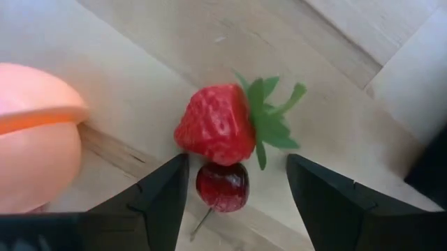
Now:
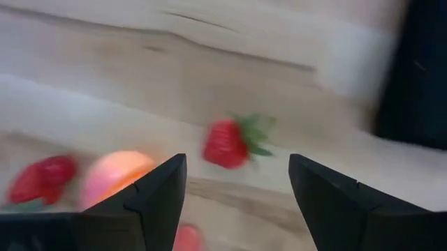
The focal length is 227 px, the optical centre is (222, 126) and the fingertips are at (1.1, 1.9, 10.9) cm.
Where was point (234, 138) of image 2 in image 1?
[239, 114]
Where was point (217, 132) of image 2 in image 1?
[214, 99]
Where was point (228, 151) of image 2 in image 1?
[225, 134]
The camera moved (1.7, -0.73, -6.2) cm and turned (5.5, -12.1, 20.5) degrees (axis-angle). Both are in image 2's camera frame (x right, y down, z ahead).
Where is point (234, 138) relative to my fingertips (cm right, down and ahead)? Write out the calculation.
Same point in image 1: (239, 114)
Lens distortion: small
Without the rotation = (239, 114) rotated by (-5.5, 12.1, -20.5) degrees = (286, 121)
Disparity in x = 286 − 234 = 52 px
Pixels from centre = 286 − 222 = 64 px
Depth = (focal length × move right − pixels from centre × move ahead) / disparity = (227 × 1.7 − 64 × (-6.2)) / 52 = (385.9 − (-396.8)) / 52 = 782.7 / 52 = 15.1 cm
Right of the camera = (x − centre x) × depth / focal length = (234 − 222) × 15.1 / 227 = 0.8 cm
Down from the camera = (y − centre y) × depth / focal length = (138 − 126) × 15.1 / 227 = 0.8 cm
Offset = (right, down, depth) − fingertips = (0.8, 0.8, 15.1) − (1.1, 1.9, 10.9) = (-0.3, -1.1, 4.2) cm
Between the fingers? no
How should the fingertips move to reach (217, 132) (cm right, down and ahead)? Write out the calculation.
Same point in image 1: (214, 99)
Lens distortion: small
Without the rotation = (214, 99) rotated by (-5.5, 12.1, -20.5) degrees = (256, 116)
Disparity in x = 256 − 217 = 39 px
Pixels from centre = 256 − 222 = 34 px
Depth = (focal length × move right − pixels from centre × move ahead) / disparity = (227 × 1.7 − 34 × (-6.2)) / 39 = (385.9 − (-210.8)) / 39 = 596.7 / 39 = 15.3 cm
Right of the camera = (x − centre x) × depth / focal length = (217 − 222) × 15.3 / 227 = -0.3 cm
Down from the camera = (y − centre y) × depth / focal length = (132 − 126) × 15.3 / 227 = 0.4 cm
Offset = (right, down, depth) − fingertips = (-0.3, 0.4, 15.3) − (1.1, 1.9, 10.9) = (-1.4, -1.5, 4.4) cm
Between the fingers? no
